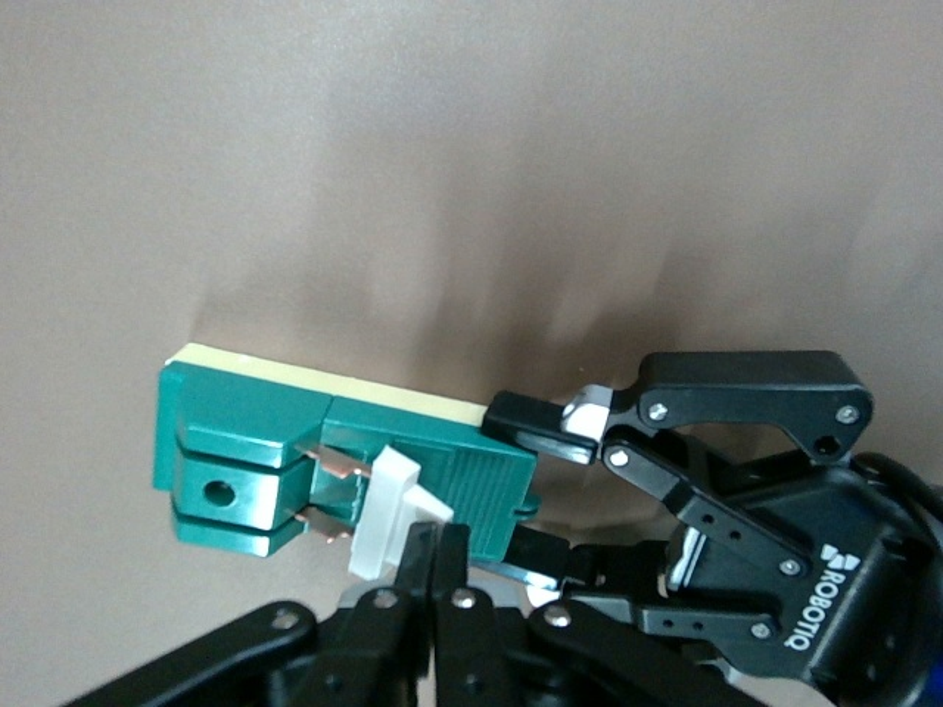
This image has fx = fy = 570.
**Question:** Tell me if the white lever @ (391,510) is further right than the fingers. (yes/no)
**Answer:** no

